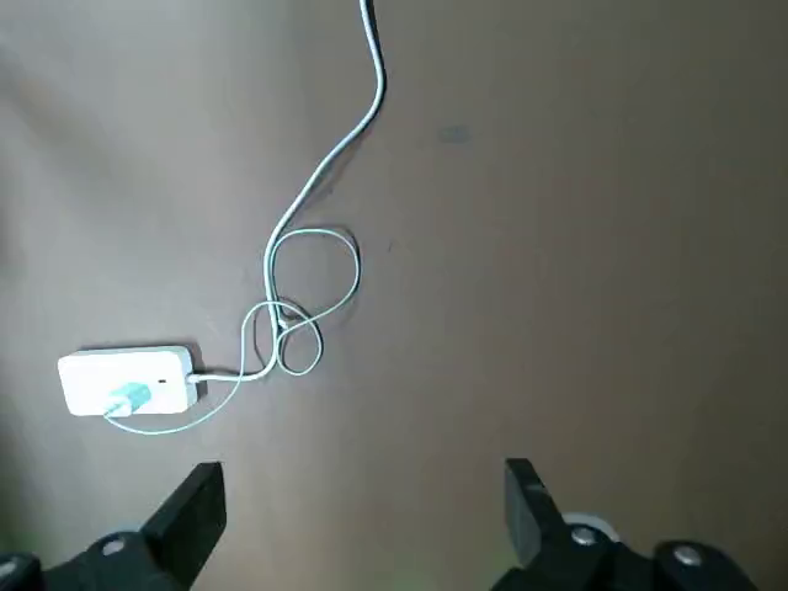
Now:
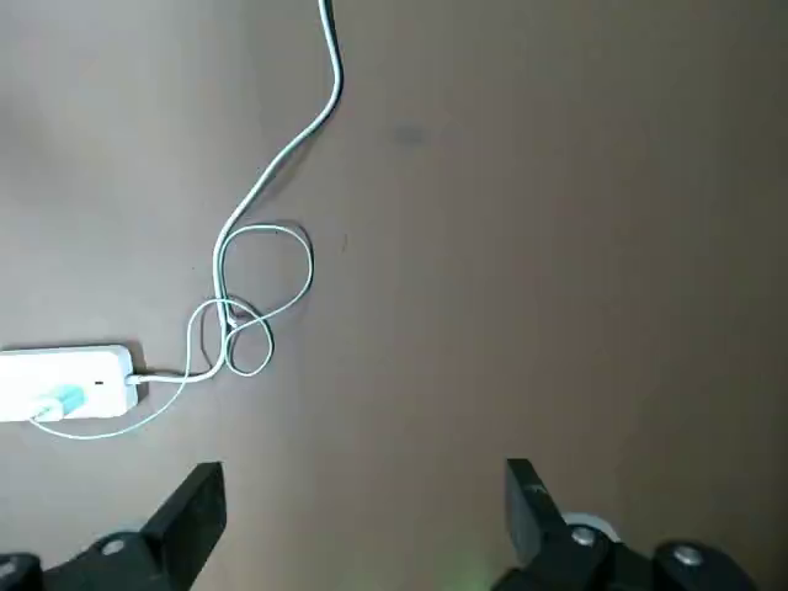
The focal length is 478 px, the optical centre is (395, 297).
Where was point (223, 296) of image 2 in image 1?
[274, 298]
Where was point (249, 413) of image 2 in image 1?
[300, 410]
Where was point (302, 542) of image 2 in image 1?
[353, 536]
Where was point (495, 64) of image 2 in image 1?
[541, 57]
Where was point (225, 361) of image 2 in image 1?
[277, 361]
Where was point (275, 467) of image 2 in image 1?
[326, 463]
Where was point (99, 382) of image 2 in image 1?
[162, 380]
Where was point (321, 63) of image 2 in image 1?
[364, 64]
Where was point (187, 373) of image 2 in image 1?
[242, 372]
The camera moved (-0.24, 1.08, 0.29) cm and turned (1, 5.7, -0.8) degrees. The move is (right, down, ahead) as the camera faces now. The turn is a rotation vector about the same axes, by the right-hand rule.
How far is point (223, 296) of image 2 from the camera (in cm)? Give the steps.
Same point in image 1: (274, 298)
Lens distortion: small
Corrected for the turn = (274, 298) rotated by (-1, -5.7, 0.8) degrees = (222, 304)
Shift in y = 304 - 296 = 8 px, too small to triangulate
Depth by eye ~ 60.1 cm
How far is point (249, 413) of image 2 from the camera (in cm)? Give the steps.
Same point in image 1: (300, 410)
Lens distortion: small
Corrected for the turn = (300, 410) rotated by (-1, -5.7, 0.8) degrees = (247, 420)
Shift in y = 420 - 413 = 7 px, too small to triangulate
Depth by eye ~ 63.3 cm
